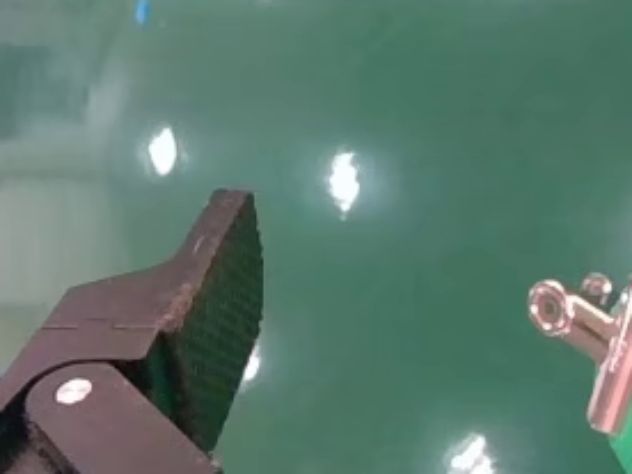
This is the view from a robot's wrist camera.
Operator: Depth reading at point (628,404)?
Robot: ~429 millimeters
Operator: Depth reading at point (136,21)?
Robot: ~967 millimeters
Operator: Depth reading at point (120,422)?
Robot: ~107 millimeters
